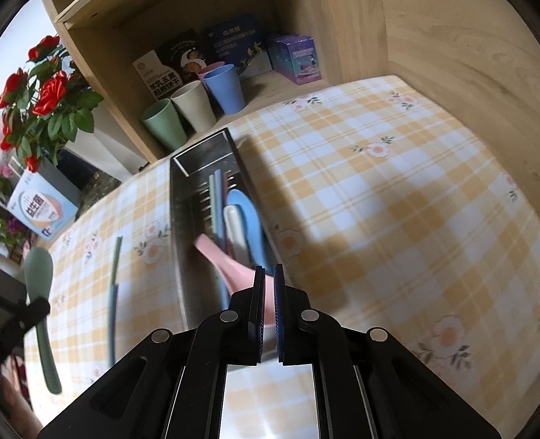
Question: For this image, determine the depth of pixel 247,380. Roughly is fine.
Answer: about 15 cm

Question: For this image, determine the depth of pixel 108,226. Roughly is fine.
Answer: about 32 cm

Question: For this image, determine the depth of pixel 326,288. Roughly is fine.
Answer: about 18 cm

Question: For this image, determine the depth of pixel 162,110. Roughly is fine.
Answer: about 34 cm

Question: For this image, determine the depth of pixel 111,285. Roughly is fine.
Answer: about 24 cm

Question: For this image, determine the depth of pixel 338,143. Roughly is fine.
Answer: about 27 cm

